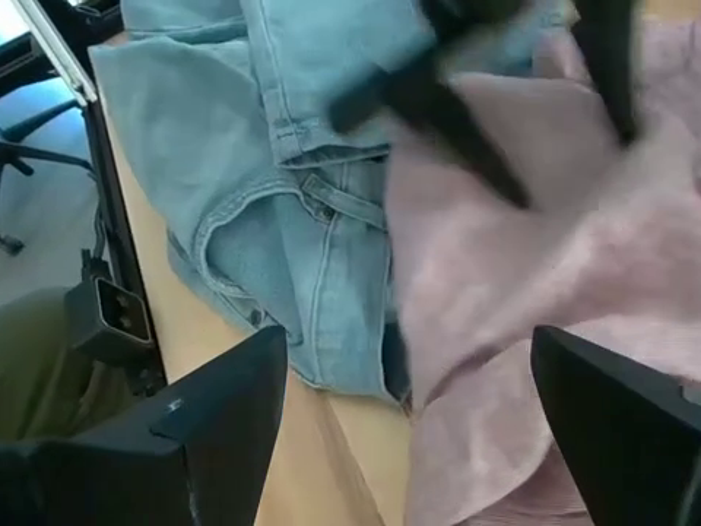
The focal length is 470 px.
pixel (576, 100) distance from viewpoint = 21.4 cm.
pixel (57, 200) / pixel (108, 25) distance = 162.9 cm.
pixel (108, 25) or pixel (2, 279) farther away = Pixel (2, 279).
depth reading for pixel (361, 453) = 26.7 cm.
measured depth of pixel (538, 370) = 10.2 cm.
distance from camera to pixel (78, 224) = 184.7 cm.
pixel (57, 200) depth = 195.9 cm.
